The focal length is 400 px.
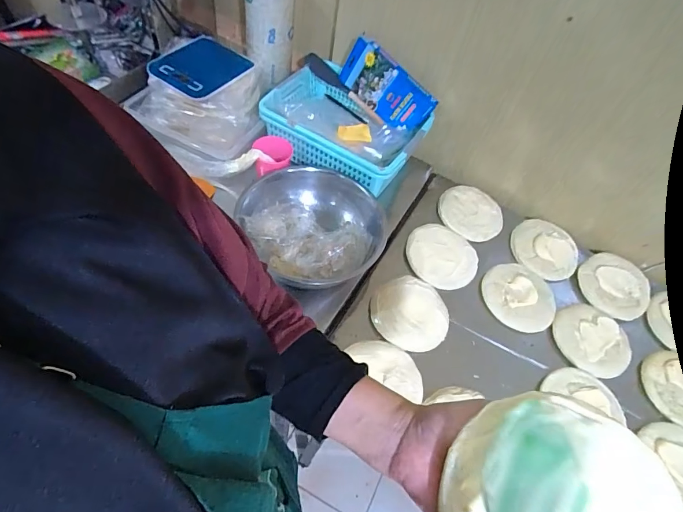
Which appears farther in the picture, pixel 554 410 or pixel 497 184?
pixel 497 184

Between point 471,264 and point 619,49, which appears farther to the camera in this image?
point 471,264

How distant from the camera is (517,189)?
0.899 m

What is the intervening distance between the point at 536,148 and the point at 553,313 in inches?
13.18

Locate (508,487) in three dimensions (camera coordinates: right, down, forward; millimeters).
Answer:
(97, 135, 234)

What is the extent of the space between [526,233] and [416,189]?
257mm

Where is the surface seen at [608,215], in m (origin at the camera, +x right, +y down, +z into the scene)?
(0.560, -0.086, 0.840)

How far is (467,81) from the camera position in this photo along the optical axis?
0.856 meters

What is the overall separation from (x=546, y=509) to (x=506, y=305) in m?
0.590

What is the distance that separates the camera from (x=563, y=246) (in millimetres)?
865

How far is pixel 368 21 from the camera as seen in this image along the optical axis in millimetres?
1071

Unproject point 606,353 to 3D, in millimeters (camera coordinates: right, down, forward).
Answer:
(487, 179, 734)

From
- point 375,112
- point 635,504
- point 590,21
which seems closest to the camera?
point 635,504

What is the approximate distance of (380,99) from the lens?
871mm

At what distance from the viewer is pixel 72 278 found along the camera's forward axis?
154mm

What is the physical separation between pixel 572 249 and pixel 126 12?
113.0cm

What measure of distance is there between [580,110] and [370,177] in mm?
396

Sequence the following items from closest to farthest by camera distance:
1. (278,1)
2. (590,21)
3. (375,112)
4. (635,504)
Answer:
(635,504) → (590,21) → (278,1) → (375,112)

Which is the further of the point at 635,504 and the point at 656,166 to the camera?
the point at 656,166

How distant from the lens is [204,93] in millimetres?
755

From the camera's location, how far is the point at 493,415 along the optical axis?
0.271 m

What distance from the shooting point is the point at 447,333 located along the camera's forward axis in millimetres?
745

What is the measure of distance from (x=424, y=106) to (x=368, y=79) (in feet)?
0.443
